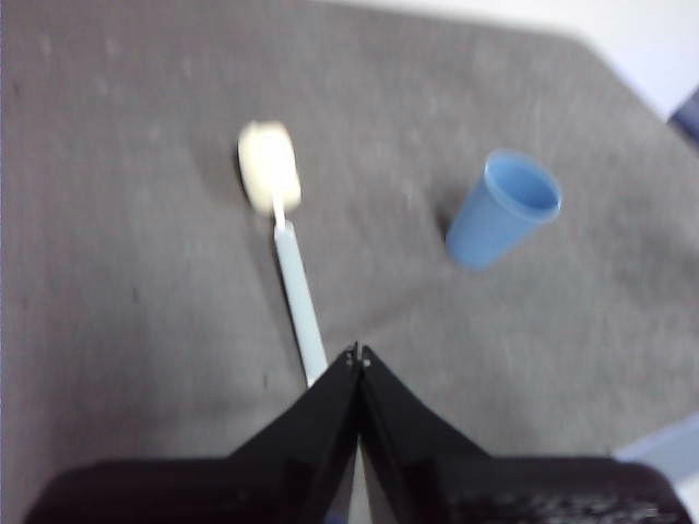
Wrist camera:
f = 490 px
Give me the longest visible dimension of the cup. In mm, please.
=> 121 mm.
will need to grip the cup, how wide is it
In mm, please.
=> 72 mm.
The cup near (x=502, y=211) is how far from the brush handle near (x=300, y=301) (mm)?
=> 203 mm.
